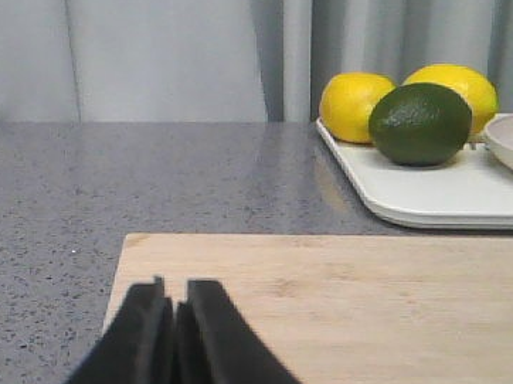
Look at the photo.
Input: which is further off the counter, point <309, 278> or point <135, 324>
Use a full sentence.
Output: The one that's higher is point <135, 324>.
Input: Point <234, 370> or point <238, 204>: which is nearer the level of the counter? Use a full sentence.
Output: Of point <234, 370> and point <238, 204>, point <238, 204> is lower.
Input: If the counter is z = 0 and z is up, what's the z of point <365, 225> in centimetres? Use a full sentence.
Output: Measured up from the counter, point <365, 225> is at 0 centimeters.
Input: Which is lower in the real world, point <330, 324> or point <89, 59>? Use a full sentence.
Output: Of point <330, 324> and point <89, 59>, point <330, 324> is lower.
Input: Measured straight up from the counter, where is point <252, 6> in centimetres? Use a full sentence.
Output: Measured up from the counter, point <252, 6> is at 11 centimeters.
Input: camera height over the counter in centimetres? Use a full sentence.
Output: The camera is 17 centimeters above the counter.
